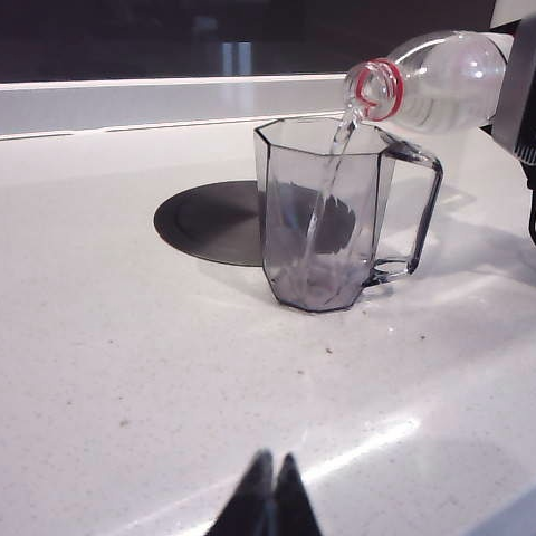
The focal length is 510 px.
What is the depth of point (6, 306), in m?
0.29
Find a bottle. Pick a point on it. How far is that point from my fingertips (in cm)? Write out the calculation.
Where the fingertips would meet: at (275, 472), depth: about 9.5 cm
Bottle: at (439, 84), depth: about 29.6 cm
Forward = object depth - fingertip depth = 29.6 - 9.5 = 20.1 cm
Right of the fingertips: about 7.5 cm
Down from the fingertips: about -14.5 cm
Straight-line distance = sqrt(forward^2 + right^2 + down^2) = sqrt(20.1^2 + 7.5^2 + (-14.5)^2) = 25.9 cm
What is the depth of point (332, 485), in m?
0.21
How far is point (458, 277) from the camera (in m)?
0.36
